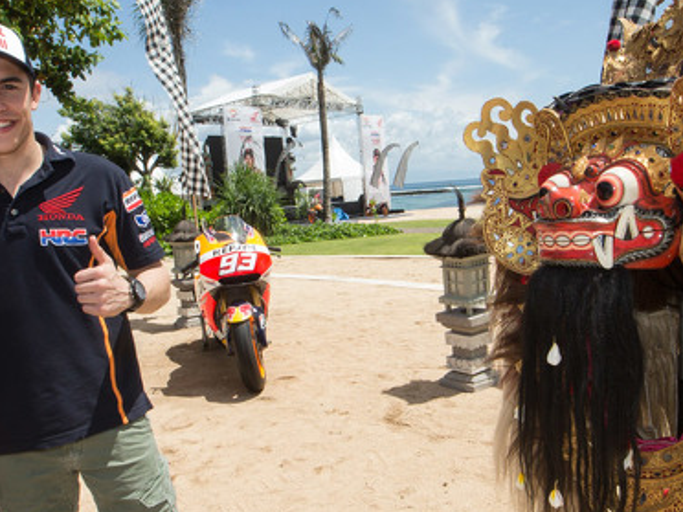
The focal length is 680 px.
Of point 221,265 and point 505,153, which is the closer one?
point 505,153

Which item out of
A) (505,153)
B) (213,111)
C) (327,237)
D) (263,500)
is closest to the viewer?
(505,153)

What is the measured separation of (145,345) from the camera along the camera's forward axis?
7381 millimetres

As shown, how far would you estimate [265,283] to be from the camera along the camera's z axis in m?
5.88

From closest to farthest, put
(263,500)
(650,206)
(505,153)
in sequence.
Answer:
1. (650,206)
2. (505,153)
3. (263,500)

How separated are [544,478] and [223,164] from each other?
24.8 m

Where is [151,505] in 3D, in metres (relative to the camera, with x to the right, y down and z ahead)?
(-0.55, 0.72, 1.95)

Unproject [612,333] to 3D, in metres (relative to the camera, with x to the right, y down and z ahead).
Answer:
(0.57, 0.16, 1.40)

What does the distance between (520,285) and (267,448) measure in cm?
299

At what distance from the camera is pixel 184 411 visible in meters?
5.22

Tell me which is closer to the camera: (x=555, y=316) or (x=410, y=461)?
(x=555, y=316)

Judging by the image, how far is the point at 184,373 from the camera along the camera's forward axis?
626cm

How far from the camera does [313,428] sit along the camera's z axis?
4615mm

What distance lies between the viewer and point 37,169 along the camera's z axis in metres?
1.95

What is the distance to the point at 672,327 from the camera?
1.59m

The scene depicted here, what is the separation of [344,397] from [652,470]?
12.6 ft

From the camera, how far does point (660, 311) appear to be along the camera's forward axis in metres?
1.58

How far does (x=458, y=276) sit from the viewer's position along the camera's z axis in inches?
195

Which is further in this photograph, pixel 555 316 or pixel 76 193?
pixel 76 193

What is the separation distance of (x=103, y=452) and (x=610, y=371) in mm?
1346

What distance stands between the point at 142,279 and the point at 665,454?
1.47 metres

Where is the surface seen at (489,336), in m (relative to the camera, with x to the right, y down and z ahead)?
(1.15, 0.64, 5.25)

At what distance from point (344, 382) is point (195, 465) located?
1677 millimetres
